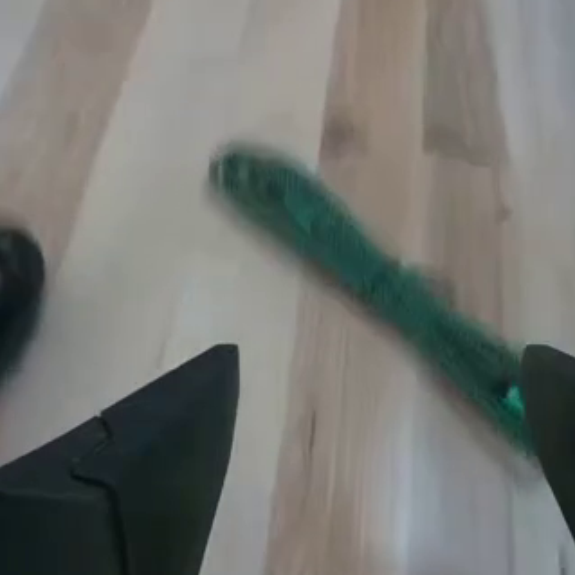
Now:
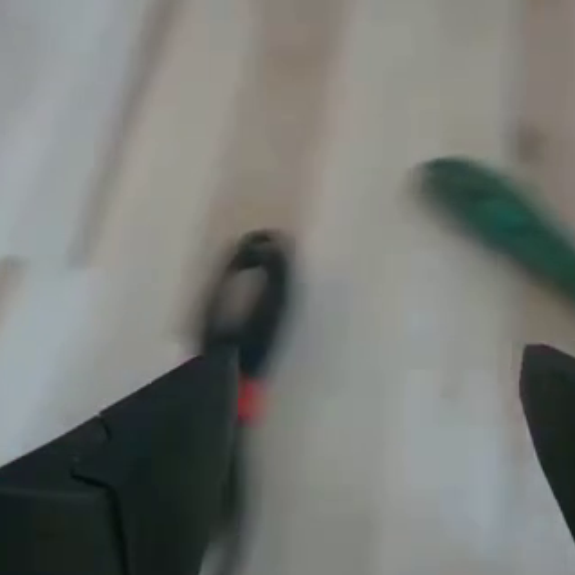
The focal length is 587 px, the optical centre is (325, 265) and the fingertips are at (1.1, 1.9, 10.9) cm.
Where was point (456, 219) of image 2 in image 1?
[250, 213]
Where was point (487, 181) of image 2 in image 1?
[285, 172]
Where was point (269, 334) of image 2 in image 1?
[0, 345]
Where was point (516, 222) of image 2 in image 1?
[312, 219]
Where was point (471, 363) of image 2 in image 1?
[251, 374]
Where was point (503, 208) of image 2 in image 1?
[300, 202]
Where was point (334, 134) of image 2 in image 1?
[123, 117]
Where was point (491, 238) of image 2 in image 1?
[284, 236]
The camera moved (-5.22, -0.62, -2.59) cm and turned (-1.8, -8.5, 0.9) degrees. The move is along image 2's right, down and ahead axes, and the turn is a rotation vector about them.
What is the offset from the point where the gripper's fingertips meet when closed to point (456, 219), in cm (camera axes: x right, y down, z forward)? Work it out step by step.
Match in image 1: (250, 213)
Lens distortion: small
Corrected for the turn = (250, 213) rotated by (1.8, 8.5, -0.9) degrees = (336, 195)
Shift in x = 336 − 456 = -120 px
Pixels from centre = 336 − 325 = 11 px
Depth = (focal length × move right − pixels from centre × move ahead) ÷ shift = (587 × (-5.22) − 11 × (-2.59)) ÷ (-120) = (-3064.14 − (-28.49)) ÷ (-120) = -3035.65 ÷ (-120) = 25.3 cm
Right of the camera = (x − centre x) × depth ÷ focal length = (456 − 325) × 25.3 ÷ 587 = 5.6 cm
Down from the camera = (y − centre y) × depth ÷ focal length = (219 − 265) × 25.3 ÷ 587 = -2.0 cm
From the fingertips = (right, down, depth) − fingertips = (5.6, -2.0, 25.3) − (1.1, 1.9, 10.9) = (4.5, -3.9, 14.4) cm
Between the fingers? no
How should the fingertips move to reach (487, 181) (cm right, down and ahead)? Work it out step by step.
Match in image 1: (285, 172)
Lens distortion: small
Corrected for the turn = (285, 172) rotated by (1.8, 8.5, -0.9) degrees = (371, 153)
Shift in x = 371 − 487 = -116 px
Pixels from centre = 371 − 325 = 46 px
Depth = (focal length × move right − pixels from centre × move ahead) ÷ shift = (587 × (-5.22) − 46 × (-2.59)) ÷ (-116) = (-3064.14 − (-119.14)) ÷ (-116) = -2945 ÷ (-116) = 25.4 cm
Right of the camera = (x − centre x) × depth ÷ focal length = (487 − 325) × 25.4 ÷ 587 = 7.0 cm
Down from the camera = (y − centre y) × depth ÷ focal length = (181 − 265) × 25.4 ÷ 587 = -3.6 cm
From the fingertips = (right, down, depth) − fingertips = (7.0, -3.6, 25.4) − (1.1, 1.9, 10.9) = (5.9, -5.5, 14.5) cm
Between the fingers? no
